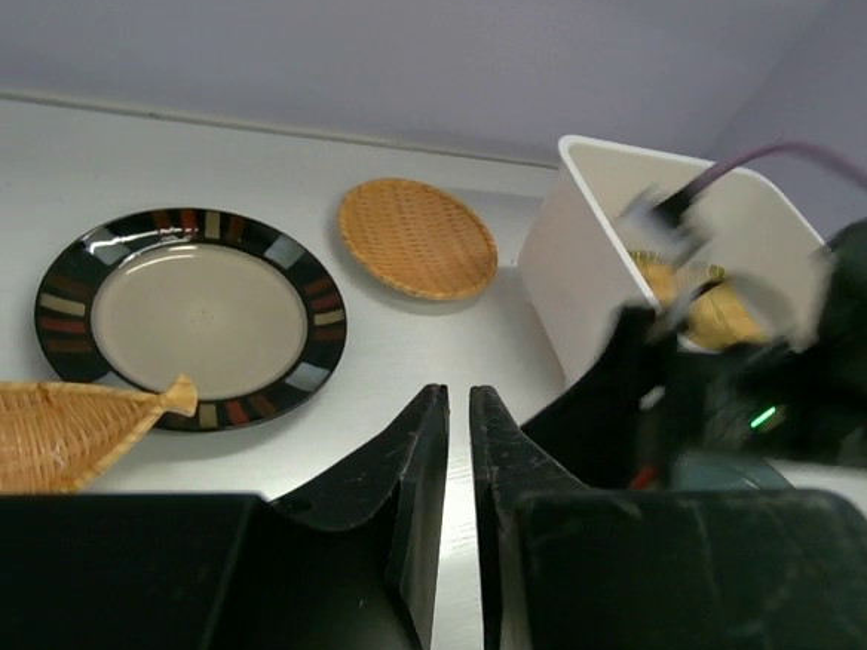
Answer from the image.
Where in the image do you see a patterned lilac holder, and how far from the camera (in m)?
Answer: I can't tell, because I don't see any patterned lilac holder.
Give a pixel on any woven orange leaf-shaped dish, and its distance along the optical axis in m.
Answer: (67, 426), 0.361 m
